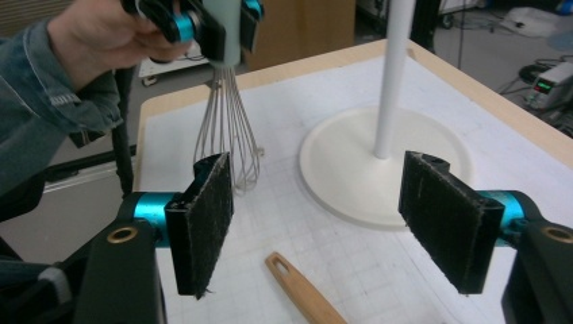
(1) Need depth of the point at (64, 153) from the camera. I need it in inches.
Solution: It's 61.2 inches away.
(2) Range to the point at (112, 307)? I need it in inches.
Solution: 1.8 inches.
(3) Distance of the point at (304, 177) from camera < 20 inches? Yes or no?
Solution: yes
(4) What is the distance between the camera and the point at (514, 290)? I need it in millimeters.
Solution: It's 63 millimeters away.
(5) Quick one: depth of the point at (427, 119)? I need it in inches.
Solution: The point at (427, 119) sits about 16.0 inches away.
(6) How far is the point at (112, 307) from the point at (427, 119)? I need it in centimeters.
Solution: My estimate is 43.4 centimeters.
